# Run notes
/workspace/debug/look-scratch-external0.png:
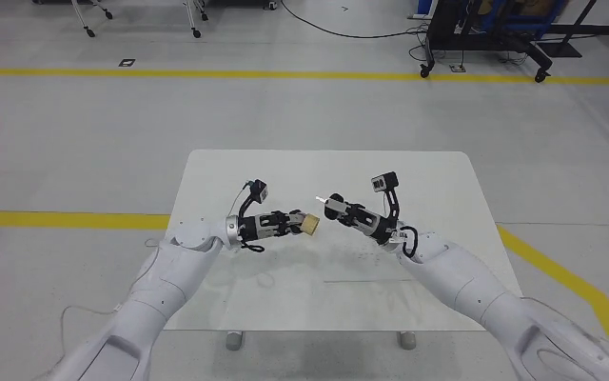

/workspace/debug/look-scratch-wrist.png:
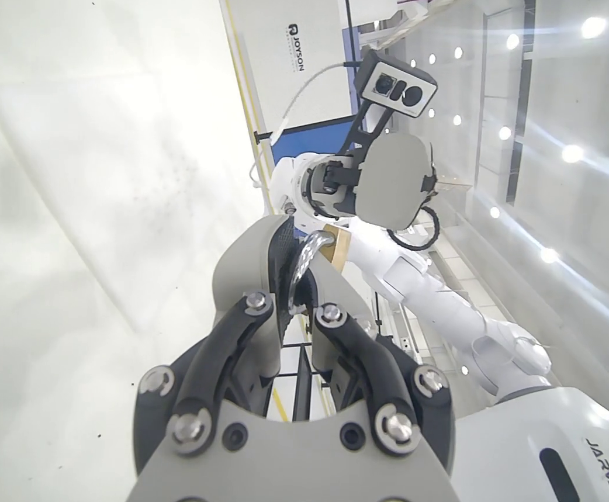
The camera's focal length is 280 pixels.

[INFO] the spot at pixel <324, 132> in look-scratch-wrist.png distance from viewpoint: 10.2 feet
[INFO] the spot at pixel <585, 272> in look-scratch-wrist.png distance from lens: 16.2 feet
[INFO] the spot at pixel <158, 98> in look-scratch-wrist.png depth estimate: 1.0 feet
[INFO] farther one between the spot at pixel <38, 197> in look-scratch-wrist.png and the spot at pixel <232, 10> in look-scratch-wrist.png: the spot at pixel <232, 10> in look-scratch-wrist.png
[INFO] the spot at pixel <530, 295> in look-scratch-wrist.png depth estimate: 20.2 feet
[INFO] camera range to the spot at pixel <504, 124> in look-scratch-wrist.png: 19.5 feet
